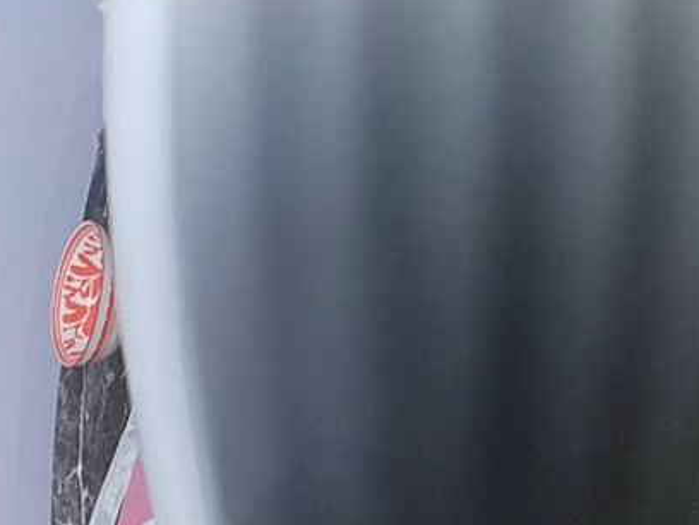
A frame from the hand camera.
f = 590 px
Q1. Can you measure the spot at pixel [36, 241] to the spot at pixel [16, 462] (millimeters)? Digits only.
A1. 249

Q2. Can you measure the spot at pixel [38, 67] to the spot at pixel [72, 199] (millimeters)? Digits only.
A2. 162

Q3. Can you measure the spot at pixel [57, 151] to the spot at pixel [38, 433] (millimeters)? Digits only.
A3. 318

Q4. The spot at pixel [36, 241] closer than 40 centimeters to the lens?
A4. no

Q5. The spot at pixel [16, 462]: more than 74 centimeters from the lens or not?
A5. no

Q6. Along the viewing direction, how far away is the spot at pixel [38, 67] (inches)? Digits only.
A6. 23.6

